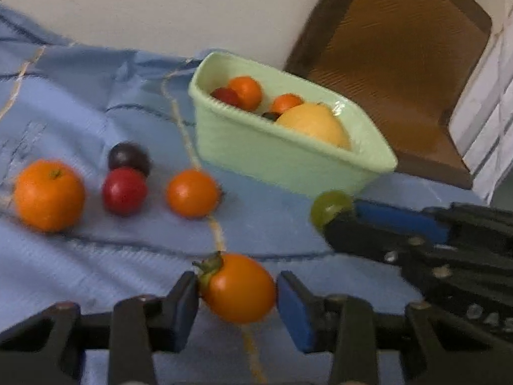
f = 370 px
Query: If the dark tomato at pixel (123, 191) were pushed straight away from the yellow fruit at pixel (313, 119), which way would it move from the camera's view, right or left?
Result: left
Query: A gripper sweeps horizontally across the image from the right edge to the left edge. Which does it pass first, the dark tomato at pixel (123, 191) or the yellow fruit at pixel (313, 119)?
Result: the yellow fruit
